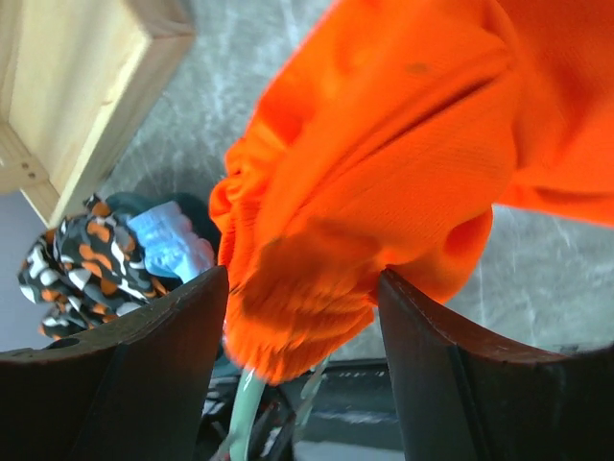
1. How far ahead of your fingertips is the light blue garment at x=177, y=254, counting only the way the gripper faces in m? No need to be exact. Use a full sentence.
Moving straight along its axis, the tool tip reaches the level of the light blue garment at x=177, y=254 after 0.12 m.
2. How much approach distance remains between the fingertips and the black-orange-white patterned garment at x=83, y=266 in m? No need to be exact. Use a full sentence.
Moving straight along its axis, the tool tip reaches the level of the black-orange-white patterned garment at x=83, y=266 after 0.16 m.
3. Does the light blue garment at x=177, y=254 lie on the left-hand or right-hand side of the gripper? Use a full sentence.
In this image, the light blue garment at x=177, y=254 sits on the gripper's left.
